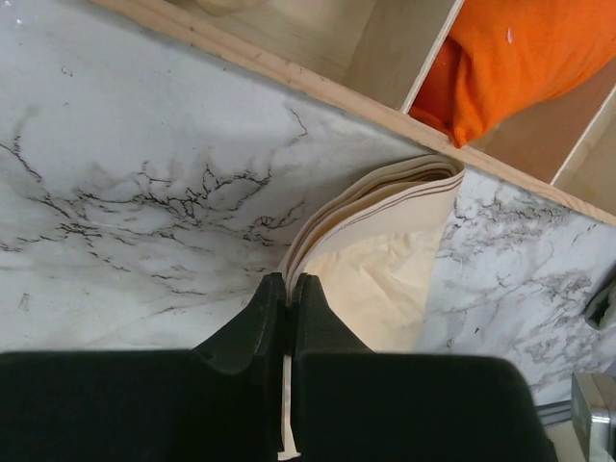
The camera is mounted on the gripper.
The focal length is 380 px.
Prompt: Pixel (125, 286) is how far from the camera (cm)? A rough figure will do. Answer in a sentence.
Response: It's 17 cm away.

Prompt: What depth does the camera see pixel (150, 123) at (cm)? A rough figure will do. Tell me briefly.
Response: Maybe 14 cm.

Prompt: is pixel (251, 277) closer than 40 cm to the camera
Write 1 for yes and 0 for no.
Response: 1

